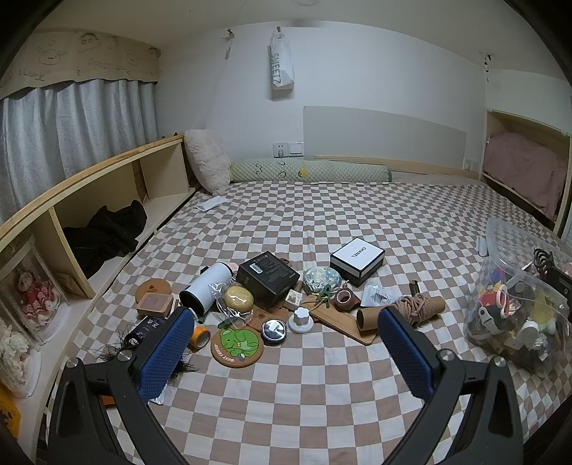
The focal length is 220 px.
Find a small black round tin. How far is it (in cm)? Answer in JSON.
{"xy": [273, 331], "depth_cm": 38.6}
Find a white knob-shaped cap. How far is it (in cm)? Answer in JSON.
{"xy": [301, 318], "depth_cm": 39.7}
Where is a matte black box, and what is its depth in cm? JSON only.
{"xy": [268, 279], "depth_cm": 44.4}
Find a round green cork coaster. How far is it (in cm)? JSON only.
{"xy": [237, 345], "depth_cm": 36.4}
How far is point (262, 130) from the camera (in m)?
1.116
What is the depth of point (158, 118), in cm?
104.2
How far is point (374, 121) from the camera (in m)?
1.046
